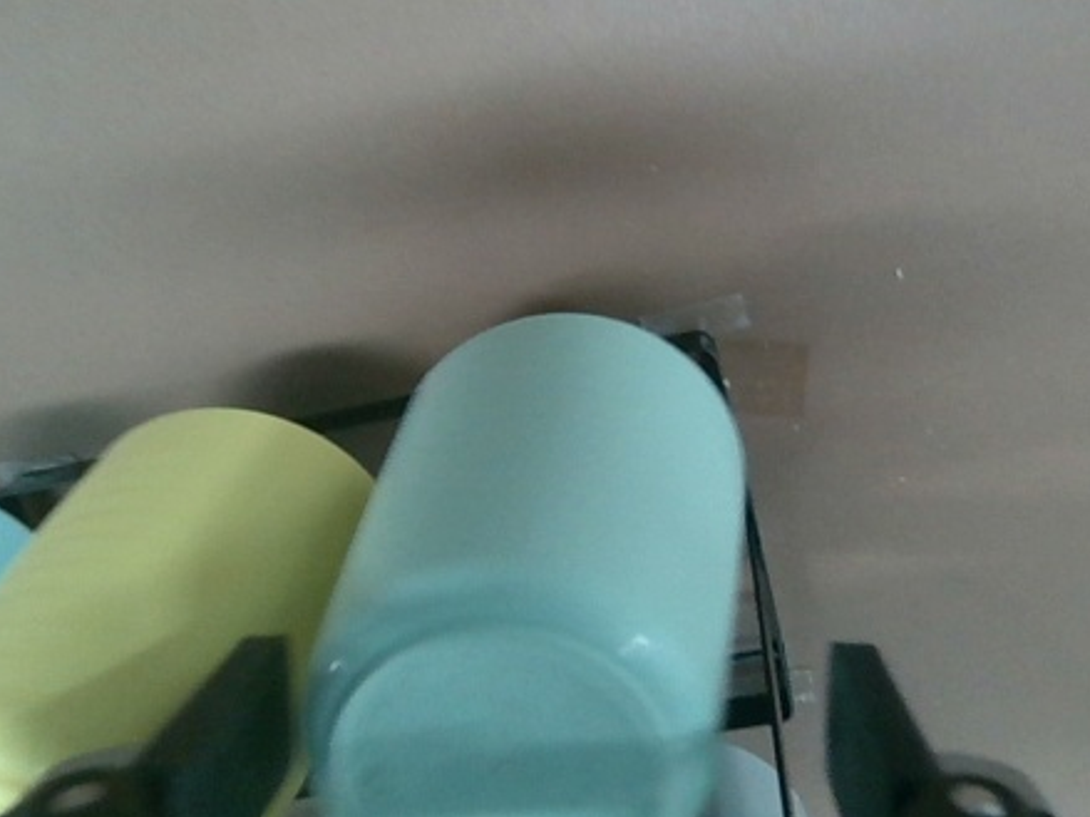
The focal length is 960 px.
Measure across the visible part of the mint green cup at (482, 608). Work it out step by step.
Real size ≈ 6.1 cm
Endpoints: (337, 591), (734, 638)
Size in pixels = sqrt((734 - 337)^2 + (638 - 591)^2) = 400 px
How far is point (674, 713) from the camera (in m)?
0.132
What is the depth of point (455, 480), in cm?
14.9
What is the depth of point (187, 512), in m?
0.170
